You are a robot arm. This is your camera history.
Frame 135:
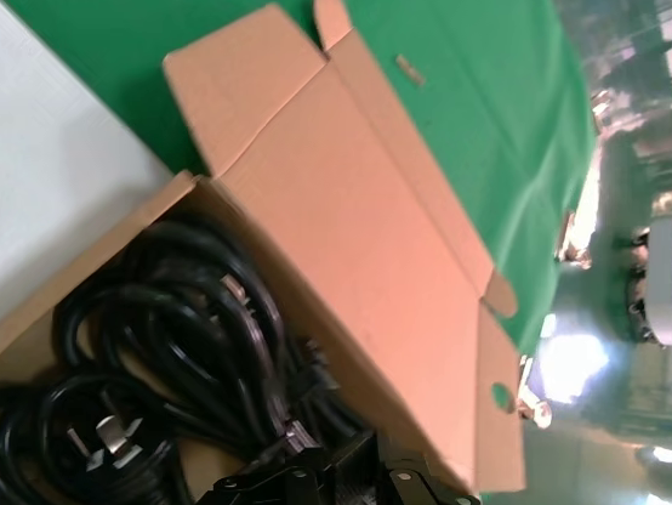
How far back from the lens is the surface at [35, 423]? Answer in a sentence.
It's roughly 6.5 inches from the lens.
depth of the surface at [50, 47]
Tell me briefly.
8.3 inches from the camera.
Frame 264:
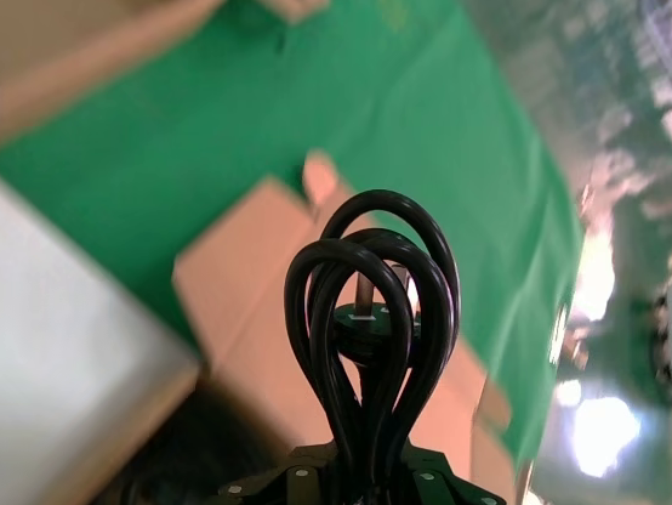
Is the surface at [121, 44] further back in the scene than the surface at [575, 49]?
No
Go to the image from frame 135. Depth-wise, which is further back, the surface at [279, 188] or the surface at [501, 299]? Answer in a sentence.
The surface at [501, 299] is farther.
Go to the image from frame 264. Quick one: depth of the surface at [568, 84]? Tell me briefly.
129.2 inches or so.
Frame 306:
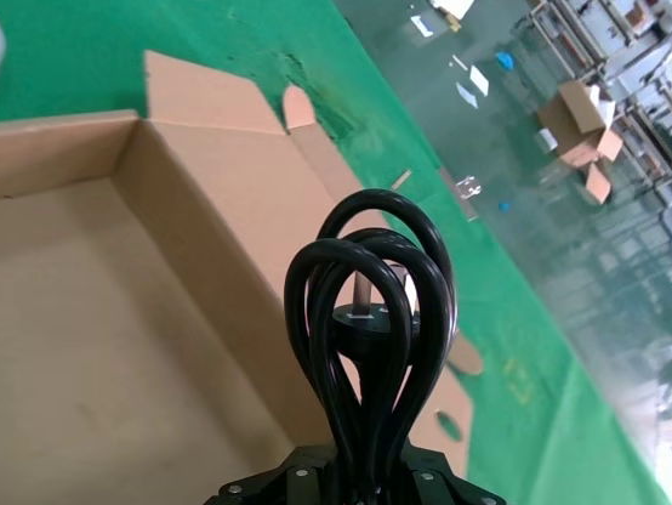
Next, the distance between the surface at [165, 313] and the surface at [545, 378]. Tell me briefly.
Estimated: 16.5 inches.
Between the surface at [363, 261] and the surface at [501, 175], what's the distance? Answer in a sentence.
It comes to 121.2 inches.
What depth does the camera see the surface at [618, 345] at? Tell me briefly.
Around 119.2 inches.
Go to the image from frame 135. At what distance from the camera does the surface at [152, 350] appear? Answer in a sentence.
Its depth is about 7.3 inches.
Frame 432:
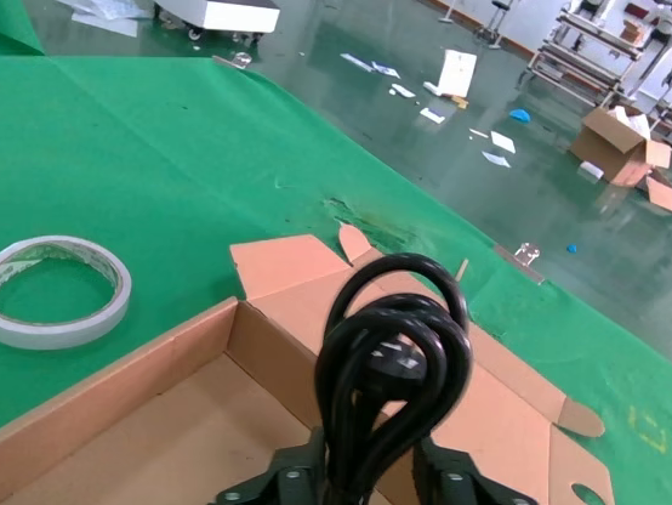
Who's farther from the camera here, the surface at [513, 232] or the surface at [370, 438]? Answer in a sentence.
The surface at [513, 232] is the farther one.
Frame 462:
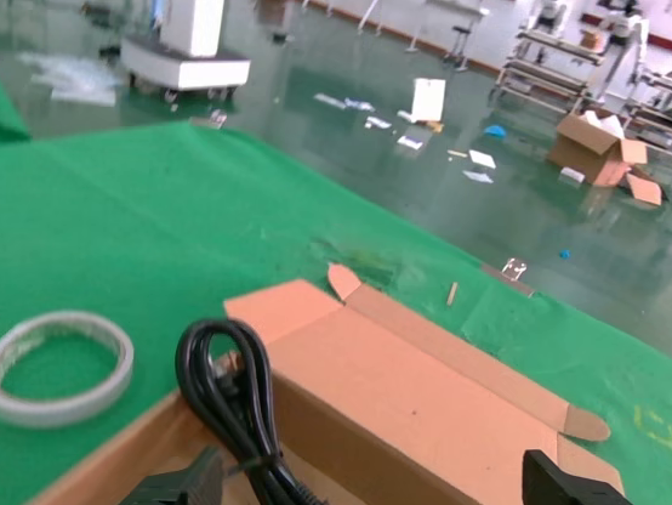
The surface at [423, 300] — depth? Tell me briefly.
Around 20.9 inches.
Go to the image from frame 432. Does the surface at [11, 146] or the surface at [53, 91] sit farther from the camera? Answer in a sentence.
It would be the surface at [53, 91].
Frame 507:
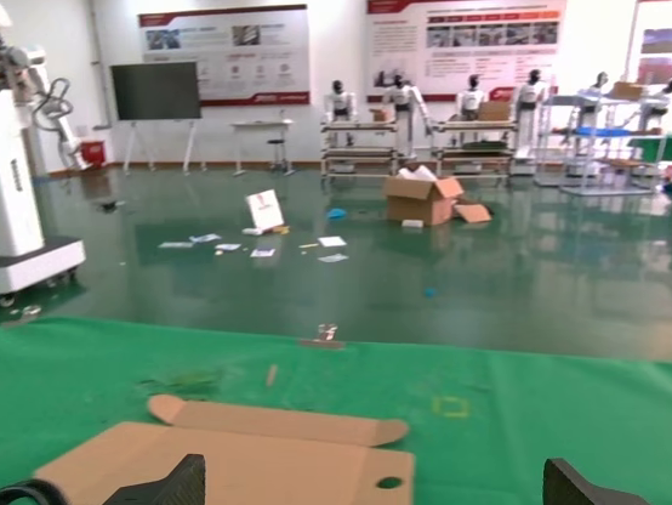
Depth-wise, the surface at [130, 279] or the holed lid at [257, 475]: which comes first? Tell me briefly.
Should be the holed lid at [257, 475].
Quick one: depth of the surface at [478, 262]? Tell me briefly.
Maybe 138.7 inches.
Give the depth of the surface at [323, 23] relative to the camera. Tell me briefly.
About 256.2 inches from the camera.
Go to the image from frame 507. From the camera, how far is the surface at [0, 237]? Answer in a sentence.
It's 105.9 inches away.
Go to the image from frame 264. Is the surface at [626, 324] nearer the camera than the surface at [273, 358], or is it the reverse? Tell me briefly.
The surface at [273, 358].
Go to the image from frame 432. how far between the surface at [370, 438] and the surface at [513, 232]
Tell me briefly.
Somewhere around 101.5 inches.
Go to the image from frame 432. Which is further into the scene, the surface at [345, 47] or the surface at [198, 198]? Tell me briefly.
Probably the surface at [345, 47].
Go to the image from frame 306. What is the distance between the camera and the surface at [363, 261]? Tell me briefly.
4.6 inches from the camera.
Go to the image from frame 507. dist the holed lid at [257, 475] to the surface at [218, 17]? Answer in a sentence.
The distance is about 284.3 inches.
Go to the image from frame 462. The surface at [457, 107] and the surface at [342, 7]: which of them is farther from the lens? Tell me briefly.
Farther: the surface at [342, 7]
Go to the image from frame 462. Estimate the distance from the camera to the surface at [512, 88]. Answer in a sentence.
That's 239.0 inches.
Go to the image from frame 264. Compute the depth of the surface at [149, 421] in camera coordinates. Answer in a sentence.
The depth is 8.1 inches.
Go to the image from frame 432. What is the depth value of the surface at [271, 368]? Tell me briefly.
Roughly 12.5 inches.
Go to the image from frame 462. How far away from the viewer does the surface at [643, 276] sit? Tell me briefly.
Maybe 109.0 inches.
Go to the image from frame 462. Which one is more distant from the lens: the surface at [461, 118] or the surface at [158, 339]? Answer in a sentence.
The surface at [461, 118] sits farther back.
